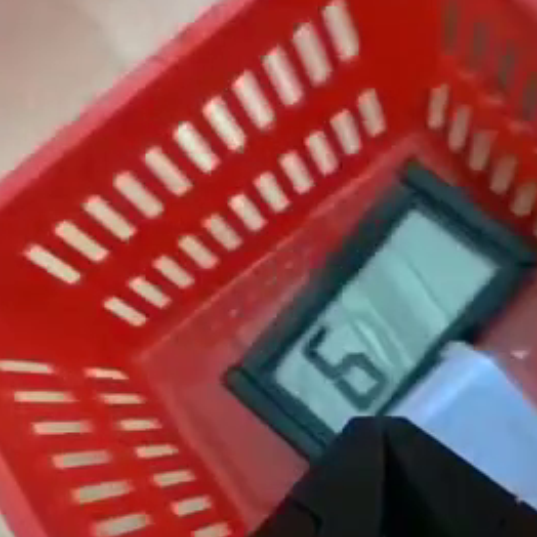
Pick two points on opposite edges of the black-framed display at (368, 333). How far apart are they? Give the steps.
Actual size ≈ 6.2 cm
Endpoints: (279, 432), (481, 211)
Size in pixels = √((481 − 279)² + (432 − 211)²) = 299 px
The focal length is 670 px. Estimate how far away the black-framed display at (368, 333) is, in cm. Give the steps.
Depth = focal length × actual size / size in pixels = 670 × 6.2 / 299 = 13.9 cm
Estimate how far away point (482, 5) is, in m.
0.102
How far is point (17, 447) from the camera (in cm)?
10.4
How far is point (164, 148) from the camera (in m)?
0.121
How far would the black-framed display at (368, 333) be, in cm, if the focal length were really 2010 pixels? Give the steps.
Depth = focal length × actual size / size in pixels = 2010 × 6.2 / 299 = 41.7 cm
